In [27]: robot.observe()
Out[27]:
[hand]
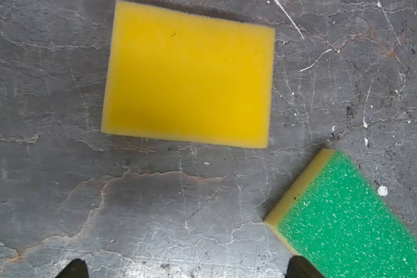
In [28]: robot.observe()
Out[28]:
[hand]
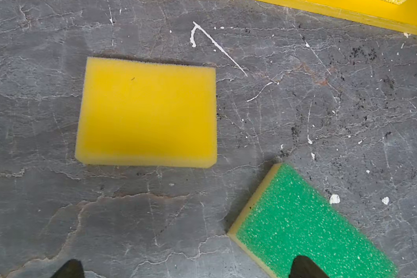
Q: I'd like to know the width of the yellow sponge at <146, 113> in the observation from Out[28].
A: My estimate is 97 mm.
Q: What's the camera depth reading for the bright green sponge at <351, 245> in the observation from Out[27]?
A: 177 mm.
